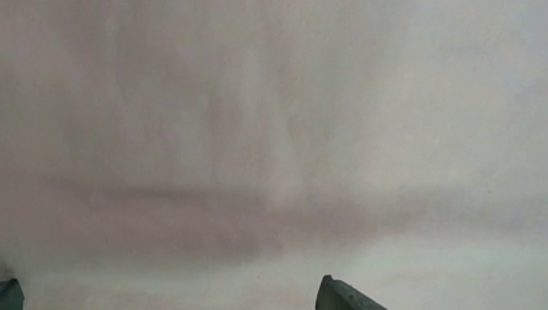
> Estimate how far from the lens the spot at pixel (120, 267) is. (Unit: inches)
It's 6.0 in away.
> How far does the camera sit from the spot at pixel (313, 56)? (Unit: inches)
6.7 in.
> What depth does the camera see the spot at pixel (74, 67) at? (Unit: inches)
5.4 in.
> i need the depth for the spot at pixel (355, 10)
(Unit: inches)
Looks like 6.8 in.
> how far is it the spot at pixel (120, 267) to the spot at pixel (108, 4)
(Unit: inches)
It comes to 2.6 in.
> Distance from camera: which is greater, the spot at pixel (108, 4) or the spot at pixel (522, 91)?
Probably the spot at pixel (522, 91).
